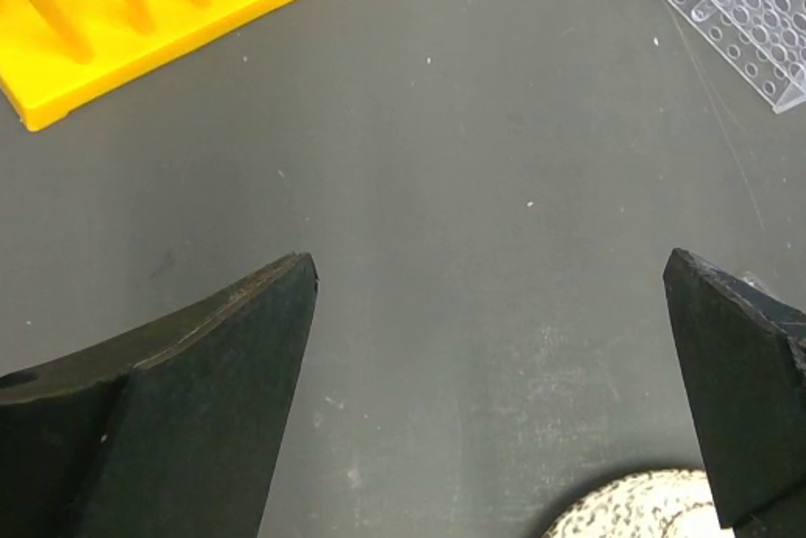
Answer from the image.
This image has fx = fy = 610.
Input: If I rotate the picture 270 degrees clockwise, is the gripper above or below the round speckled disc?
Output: Below
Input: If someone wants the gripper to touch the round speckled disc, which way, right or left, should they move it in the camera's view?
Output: Right
